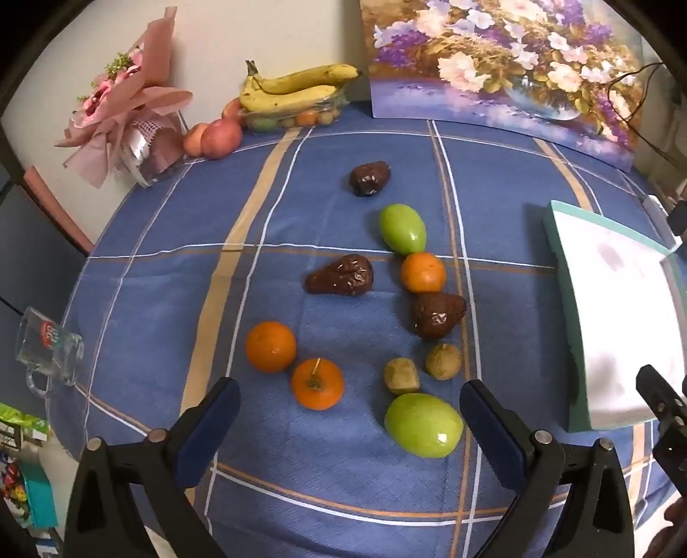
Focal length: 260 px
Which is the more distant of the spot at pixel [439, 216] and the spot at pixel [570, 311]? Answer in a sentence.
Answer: When the spot at pixel [439, 216] and the spot at pixel [570, 311] are compared by camera distance, the farther is the spot at pixel [439, 216].
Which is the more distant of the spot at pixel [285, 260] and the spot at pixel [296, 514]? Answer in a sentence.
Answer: When the spot at pixel [285, 260] and the spot at pixel [296, 514] are compared by camera distance, the farther is the spot at pixel [285, 260].
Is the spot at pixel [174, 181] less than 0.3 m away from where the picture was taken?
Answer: No.
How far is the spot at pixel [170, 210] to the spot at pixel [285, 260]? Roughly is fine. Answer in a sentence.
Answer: The straight-line distance between the spot at pixel [170, 210] and the spot at pixel [285, 260] is 0.25 m.
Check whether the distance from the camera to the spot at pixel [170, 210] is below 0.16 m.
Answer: No.
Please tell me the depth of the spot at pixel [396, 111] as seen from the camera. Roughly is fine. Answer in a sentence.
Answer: The spot at pixel [396, 111] has a depth from the camera of 0.34 m.
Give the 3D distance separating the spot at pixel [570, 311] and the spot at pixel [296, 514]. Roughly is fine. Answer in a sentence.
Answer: A straight line from the spot at pixel [570, 311] to the spot at pixel [296, 514] would be 0.26 m long.
